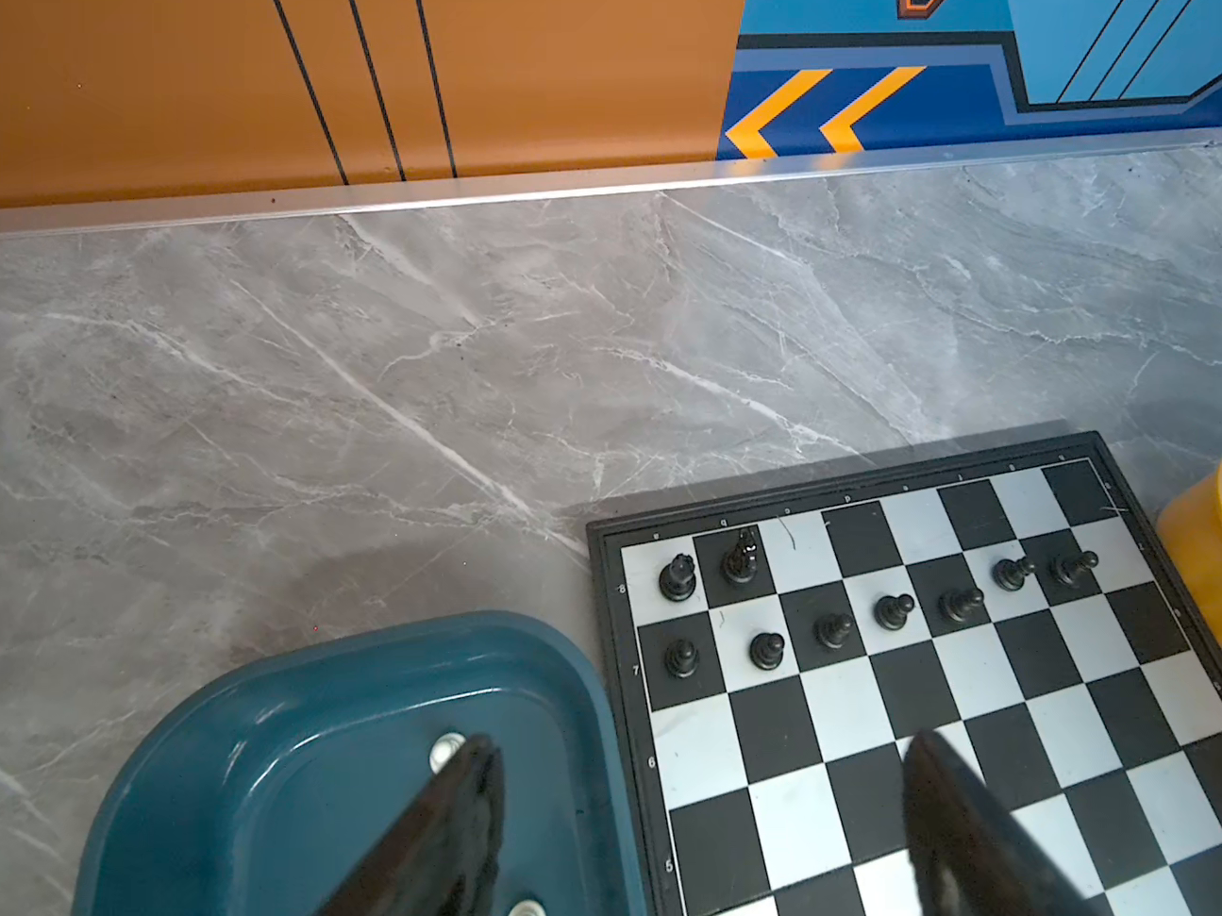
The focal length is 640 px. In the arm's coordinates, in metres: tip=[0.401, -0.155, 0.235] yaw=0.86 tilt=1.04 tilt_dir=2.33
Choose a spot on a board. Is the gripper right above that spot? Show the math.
Board: at (1077, 691)
Spot straight below the gripper: (629, 813)
Offset right in the picture ≈ 0.221 m
Offset up in the picture ≈ 0.047 m
Picture right, in the arm's axes = (cos(yaw), sin(yaw)) = (cos(0.86), sin(0.86)) = (0.652, 0.758)
Picture up, in the arm's axes = (-sin(yaw), cos(yaw)) = (-0.758, 0.652)
Move = offset right · picture right + offset up · picture up = 0.221 · (0.652, 0.758) + 0.047 · (-0.758, 0.652) = (0.108, 0.198) m
Target = tip + move = (0.401, -0.155) + (0.108, 0.198) = (0.509, 0.043) m
Length of the move = √(0.108² + 0.198²) = 0.226 m
Lined up (within 0.02 m)? 0.226 ≥ 0.02, so no
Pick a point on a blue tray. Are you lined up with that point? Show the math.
Blue tray: at (277, 774)
Spot straight below the gripper: (629, 813)
Offset right in the picture ≈ -0.141 m
Offset up in the picture ≈ 0.016 m
Picture right, in the arm's axes = (cos(yaw), sin(yaw)) = (cos(0.86), sin(0.86)) = (0.652, 0.758)
Picture up, in the arm's axes = (-sin(yaw), cos(yaw)) = (-0.758, 0.652)
Move = offset right · picture right + offset up · picture up = -0.141 · (0.652, 0.758) + 0.016 · (-0.758, 0.652) = (-0.104, -0.096) m
Target = tip + move = (0.401, -0.155) + (-0.104, -0.096) = (0.297, -0.251) m
Length of the move = √((-0.104)² + (-0.096)²) = 0.142 m
Lined up (within 0.02 m)? 0.142 ≥ 0.02, so no
